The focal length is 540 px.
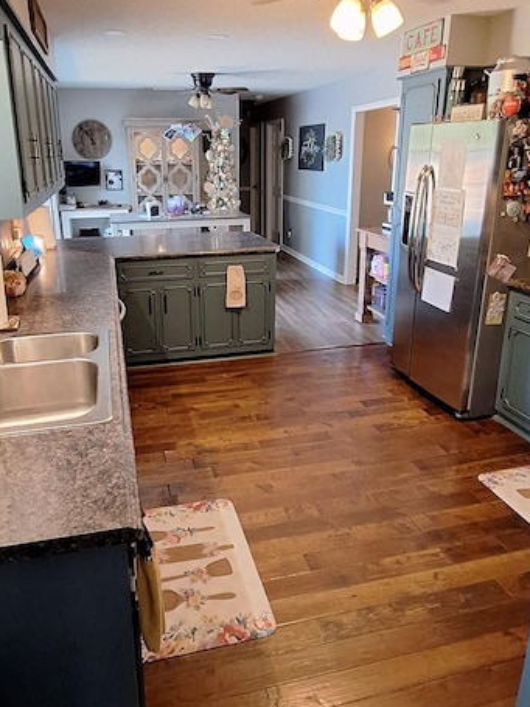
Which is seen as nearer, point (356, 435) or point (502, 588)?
point (502, 588)

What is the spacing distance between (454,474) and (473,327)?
922 millimetres

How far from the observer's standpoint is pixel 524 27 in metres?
3.27

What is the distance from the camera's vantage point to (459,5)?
10.7 feet

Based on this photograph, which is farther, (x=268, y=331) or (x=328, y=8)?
(x=268, y=331)

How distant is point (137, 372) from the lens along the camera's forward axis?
4153 mm

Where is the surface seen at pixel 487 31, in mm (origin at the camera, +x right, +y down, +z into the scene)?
(1469, -2148, 3518)

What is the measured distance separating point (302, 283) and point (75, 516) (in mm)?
5877

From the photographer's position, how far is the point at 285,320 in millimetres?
5394

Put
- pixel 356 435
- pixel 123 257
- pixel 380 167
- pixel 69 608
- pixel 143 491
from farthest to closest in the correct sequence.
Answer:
pixel 380 167
pixel 123 257
pixel 356 435
pixel 143 491
pixel 69 608

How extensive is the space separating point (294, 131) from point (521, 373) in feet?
19.0

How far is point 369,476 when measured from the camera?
9.51ft

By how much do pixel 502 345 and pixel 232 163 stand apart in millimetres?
5285

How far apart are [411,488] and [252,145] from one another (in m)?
8.04

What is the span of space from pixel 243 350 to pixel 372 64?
3183 millimetres

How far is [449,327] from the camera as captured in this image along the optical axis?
3479mm

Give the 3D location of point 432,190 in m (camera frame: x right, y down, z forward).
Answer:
(1.05, -1.04, 3.39)

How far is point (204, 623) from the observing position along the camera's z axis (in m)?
1.99

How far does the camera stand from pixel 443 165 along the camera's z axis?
327 cm

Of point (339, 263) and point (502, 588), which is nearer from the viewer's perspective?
point (502, 588)

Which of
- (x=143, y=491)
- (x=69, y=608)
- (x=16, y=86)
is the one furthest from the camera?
(x=143, y=491)

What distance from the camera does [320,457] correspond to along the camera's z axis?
3.05 metres

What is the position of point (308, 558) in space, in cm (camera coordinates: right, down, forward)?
(17, 85, 232)
